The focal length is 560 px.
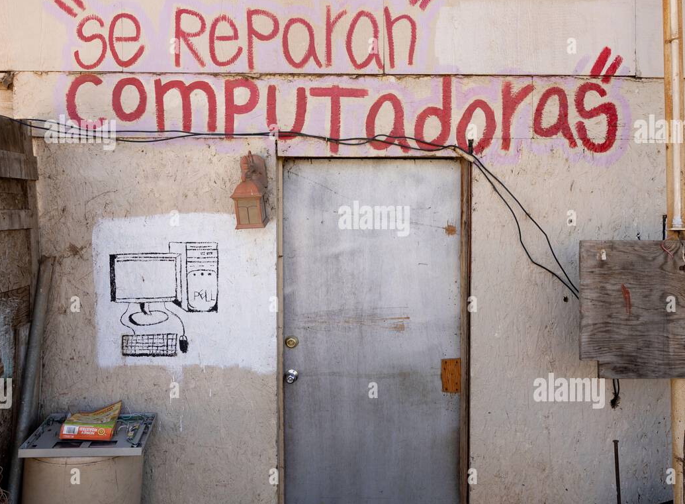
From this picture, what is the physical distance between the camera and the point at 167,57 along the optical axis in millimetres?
3371

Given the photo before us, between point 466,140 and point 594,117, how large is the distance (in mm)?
797

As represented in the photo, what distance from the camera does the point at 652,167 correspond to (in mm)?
3339

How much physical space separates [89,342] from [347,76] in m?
2.21

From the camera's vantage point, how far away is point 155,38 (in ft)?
11.0

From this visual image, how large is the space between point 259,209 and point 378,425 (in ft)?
5.06

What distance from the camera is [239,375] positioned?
11.2ft

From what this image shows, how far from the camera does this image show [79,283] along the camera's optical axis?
3.45m

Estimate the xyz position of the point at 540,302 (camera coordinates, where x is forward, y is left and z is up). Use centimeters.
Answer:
(338, -122, -31)

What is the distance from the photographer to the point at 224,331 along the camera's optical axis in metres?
3.42

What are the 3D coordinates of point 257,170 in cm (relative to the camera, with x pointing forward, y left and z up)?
(325, 49, 47)

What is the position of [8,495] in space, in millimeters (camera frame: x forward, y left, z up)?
(3071, 1756, -1282)

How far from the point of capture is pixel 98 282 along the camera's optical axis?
11.3 feet

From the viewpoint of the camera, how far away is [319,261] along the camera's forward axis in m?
3.52

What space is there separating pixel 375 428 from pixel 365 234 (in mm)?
1224

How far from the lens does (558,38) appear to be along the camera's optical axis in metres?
3.32

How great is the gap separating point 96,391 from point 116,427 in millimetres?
325

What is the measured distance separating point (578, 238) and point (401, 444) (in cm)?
169
